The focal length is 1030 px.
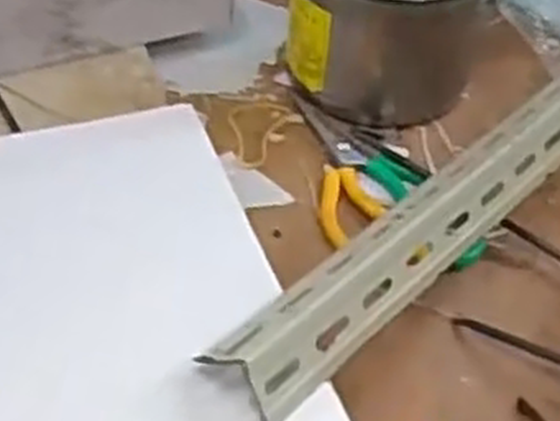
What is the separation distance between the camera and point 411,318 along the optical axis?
0.610 meters

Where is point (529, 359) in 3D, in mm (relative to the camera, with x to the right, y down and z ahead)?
(143, 85, 602)

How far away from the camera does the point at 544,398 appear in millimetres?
582

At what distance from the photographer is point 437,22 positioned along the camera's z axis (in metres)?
0.703

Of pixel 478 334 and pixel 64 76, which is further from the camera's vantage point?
pixel 64 76

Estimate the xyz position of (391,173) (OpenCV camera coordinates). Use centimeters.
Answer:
(7.4, -2.5, 68.4)

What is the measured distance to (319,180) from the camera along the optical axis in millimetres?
683

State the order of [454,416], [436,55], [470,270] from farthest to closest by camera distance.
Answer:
[436,55] → [470,270] → [454,416]

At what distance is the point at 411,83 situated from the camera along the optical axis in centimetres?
73.4

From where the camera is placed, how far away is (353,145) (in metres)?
0.706

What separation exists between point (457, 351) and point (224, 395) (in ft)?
0.602

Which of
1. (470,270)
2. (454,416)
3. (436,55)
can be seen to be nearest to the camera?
(454,416)

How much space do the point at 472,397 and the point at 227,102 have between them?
28.8cm

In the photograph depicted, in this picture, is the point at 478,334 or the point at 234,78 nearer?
the point at 478,334

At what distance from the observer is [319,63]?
73.2 centimetres

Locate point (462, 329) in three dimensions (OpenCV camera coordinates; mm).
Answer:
(107, 70, 613)

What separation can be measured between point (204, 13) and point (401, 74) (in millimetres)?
156

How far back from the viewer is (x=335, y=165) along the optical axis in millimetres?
694

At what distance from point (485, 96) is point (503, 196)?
21.1cm

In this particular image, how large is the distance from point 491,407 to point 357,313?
0.416ft

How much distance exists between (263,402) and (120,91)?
336mm

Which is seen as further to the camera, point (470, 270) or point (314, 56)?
point (314, 56)

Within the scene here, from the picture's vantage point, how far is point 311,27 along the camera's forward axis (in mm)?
721
